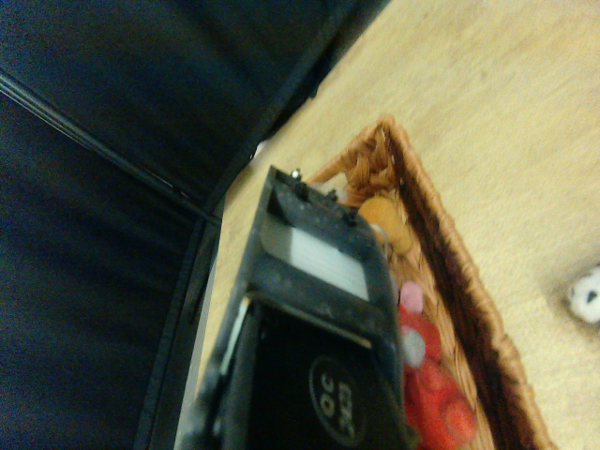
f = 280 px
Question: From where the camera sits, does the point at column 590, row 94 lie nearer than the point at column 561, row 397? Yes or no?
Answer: No.

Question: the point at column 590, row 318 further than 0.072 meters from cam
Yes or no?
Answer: Yes.

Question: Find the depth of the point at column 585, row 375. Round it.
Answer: About 0.14 meters.

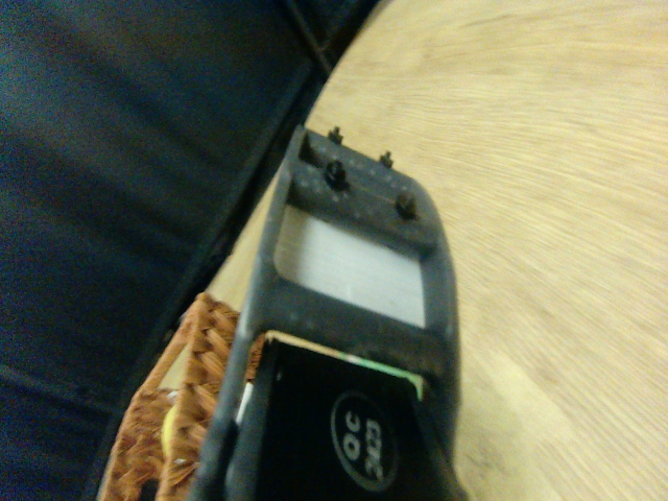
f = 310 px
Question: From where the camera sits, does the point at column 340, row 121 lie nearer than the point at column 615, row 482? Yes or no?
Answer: No.

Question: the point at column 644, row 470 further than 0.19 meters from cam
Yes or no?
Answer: No.

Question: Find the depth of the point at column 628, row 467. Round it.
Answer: About 0.10 meters.

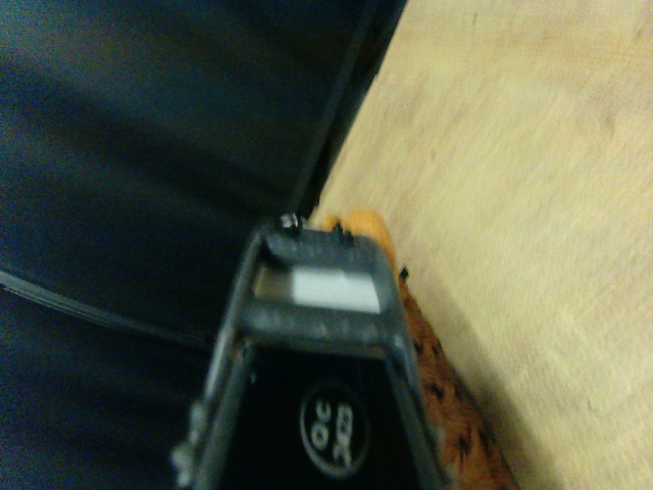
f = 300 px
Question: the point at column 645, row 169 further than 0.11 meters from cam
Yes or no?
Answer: Yes.

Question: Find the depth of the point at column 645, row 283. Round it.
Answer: About 0.12 meters.

